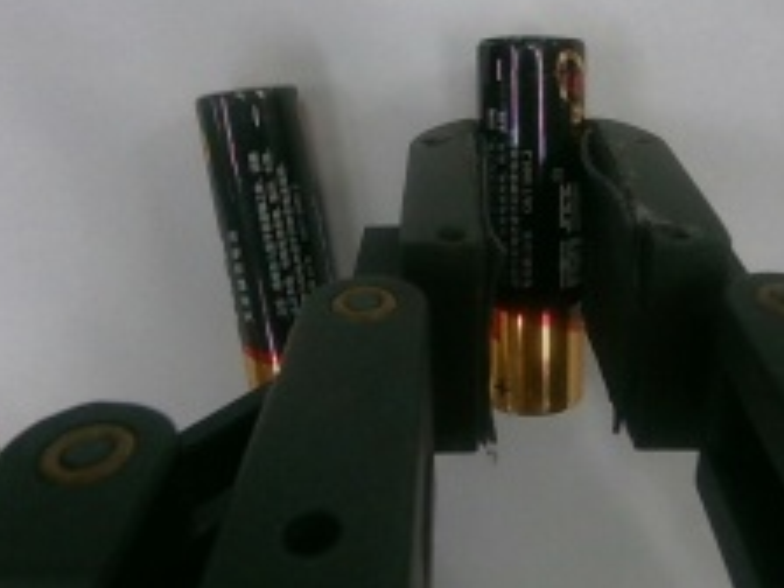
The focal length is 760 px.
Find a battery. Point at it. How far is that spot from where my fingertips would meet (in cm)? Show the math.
Where the fingertips would meet: at (535, 247), depth ≈ 11.2 cm
Battery: at (260, 180), depth ≈ 10.3 cm
Forward = object depth − fingertip depth = 10.3 − 11.2 = -0.9 cm
Right of the fingertips ≈ -3.8 cm
Down from the fingertips ≈ -1.0 cm
Straight-line distance = √(forward² + right² + down²) = √((-0.9)² + (-3.8)² + (-1.0)²) = 4.0 cm
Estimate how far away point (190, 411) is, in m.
0.123
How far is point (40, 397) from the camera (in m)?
0.125
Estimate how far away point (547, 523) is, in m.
0.121
